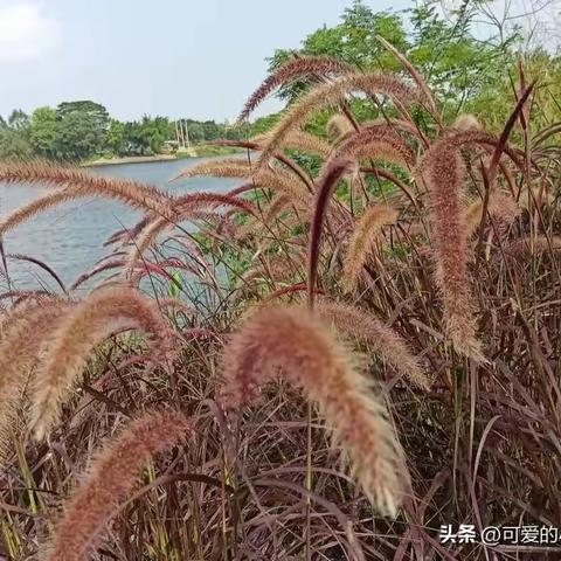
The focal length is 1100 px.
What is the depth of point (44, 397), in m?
0.958
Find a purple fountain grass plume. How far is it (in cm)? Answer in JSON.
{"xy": [450, 243], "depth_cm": 106.1}
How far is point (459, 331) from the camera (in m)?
1.053
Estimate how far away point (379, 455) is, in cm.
81.9
